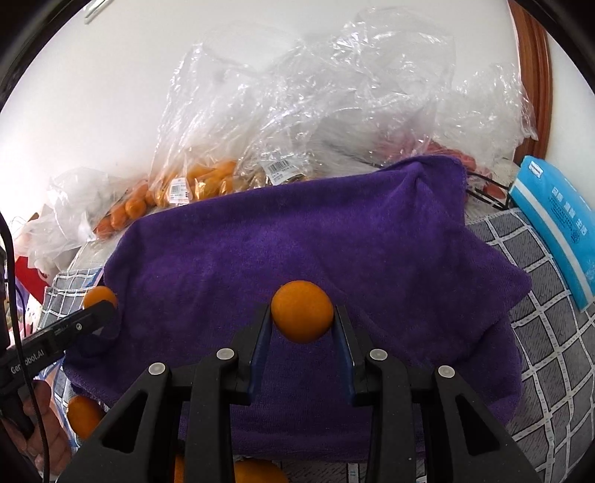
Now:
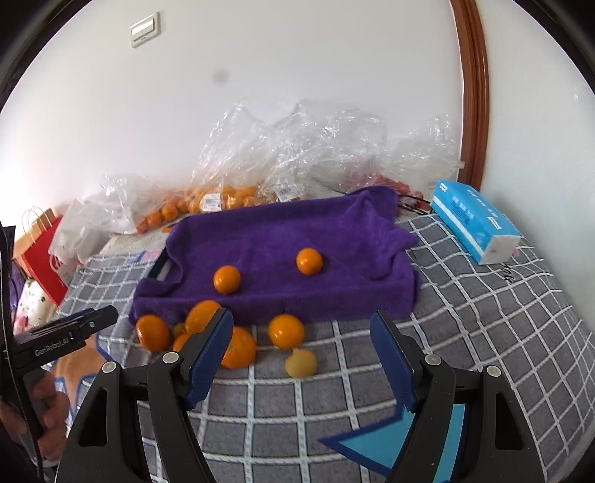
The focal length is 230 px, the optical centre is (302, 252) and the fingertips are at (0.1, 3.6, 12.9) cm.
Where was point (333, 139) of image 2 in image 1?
[356, 67]
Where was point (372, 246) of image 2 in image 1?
[439, 280]
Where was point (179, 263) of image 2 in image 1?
[117, 301]
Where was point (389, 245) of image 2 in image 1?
[483, 295]
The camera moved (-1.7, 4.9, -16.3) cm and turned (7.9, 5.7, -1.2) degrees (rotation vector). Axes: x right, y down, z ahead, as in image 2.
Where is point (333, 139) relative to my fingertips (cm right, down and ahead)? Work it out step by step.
Same point in image 1: (356, 67)
Lens distortion: too large to triangulate
Depth ≈ 29.3 cm
Right of the camera ≈ 4.4 cm
Down from the camera ≈ -16.0 cm
Offset = (right, down, depth) − fingertips = (4.4, -16.0, 29.3) − (0.1, 3.6, 12.9) = (4.3, -19.6, 16.4) cm
Between the fingers? no
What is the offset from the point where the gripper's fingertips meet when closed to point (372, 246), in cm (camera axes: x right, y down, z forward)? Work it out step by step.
Same point in image 1: (439, 280)
Lens distortion: large, but it has little effect on this depth
Without the rotation = (439, 280) rotated by (-7.9, -5.7, 1.2) degrees = (412, 313)
Disparity in y = 313 − 246 = 67 px
Pixels from centre = 313 − 252 = 61 px
Depth = (focal length × move down − pixels from centre × move ahead) ÷ disparity = (230 × 4.9 − 61 × (-16.3)) ÷ 67 = (1127 − (-994.3)) ÷ 67 = 2121.3 ÷ 67 = 31.7 cm
Right of the camera ≈ 10.1 cm
Down from the camera ≈ -1.0 cm
Offset = (right, down, depth) − fingertips = (10.1, -1.0, 31.7) − (0.1, 3.6, 12.9) = (10.0, -4.6, 18.8) cm
Between the fingers? no
